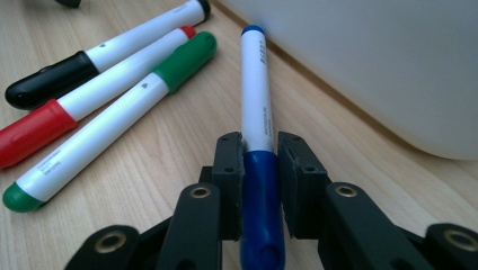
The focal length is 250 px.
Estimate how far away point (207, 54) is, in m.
0.153
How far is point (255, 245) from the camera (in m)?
0.077
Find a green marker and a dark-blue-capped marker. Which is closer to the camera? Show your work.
Green marker: pixel (46, 177), depth ~ 11.0 cm
Dark-blue-capped marker: pixel (263, 250), depth ~ 7.6 cm
Depths: 7.6 < 11.0
Answer: dark-blue-capped marker
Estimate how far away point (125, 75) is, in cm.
13.7
